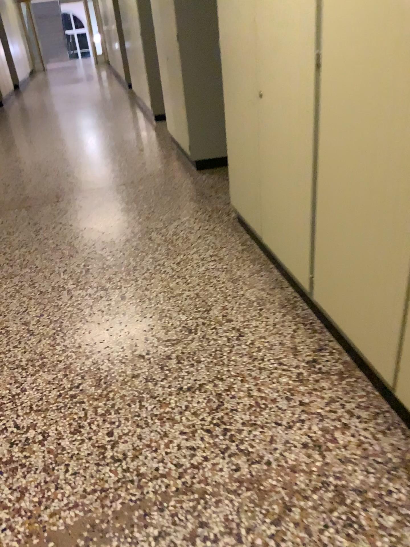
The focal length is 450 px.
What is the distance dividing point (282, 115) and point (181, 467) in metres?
1.52

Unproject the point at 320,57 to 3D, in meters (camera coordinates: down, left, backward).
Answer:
(-0.74, -0.41, -1.60)

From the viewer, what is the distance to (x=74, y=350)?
7.18ft

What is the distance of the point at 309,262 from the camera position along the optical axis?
2072 millimetres

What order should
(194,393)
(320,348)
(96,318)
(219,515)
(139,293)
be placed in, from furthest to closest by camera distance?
(139,293)
(96,318)
(320,348)
(194,393)
(219,515)

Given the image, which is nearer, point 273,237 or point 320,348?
point 320,348

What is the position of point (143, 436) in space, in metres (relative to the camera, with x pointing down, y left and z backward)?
(0.63, 0.23, -1.70)

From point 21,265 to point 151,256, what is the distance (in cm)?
92

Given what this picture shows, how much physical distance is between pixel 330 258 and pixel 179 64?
114 inches

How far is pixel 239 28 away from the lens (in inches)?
90.3

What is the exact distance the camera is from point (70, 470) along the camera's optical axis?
5.25 feet

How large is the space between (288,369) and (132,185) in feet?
9.17

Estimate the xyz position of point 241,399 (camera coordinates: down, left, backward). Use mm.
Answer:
(524, -148, -1801)

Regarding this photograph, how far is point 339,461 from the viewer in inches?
59.6

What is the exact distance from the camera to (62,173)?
4.75 m

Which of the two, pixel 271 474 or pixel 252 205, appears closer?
pixel 271 474

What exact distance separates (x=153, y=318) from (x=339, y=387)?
0.99 metres

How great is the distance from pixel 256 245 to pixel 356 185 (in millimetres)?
1368

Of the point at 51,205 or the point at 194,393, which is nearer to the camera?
the point at 194,393

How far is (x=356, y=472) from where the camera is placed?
1473 millimetres

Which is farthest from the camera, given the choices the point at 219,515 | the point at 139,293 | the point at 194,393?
the point at 139,293

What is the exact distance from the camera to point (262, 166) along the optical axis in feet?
7.78

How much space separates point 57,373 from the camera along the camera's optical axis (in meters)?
2.05
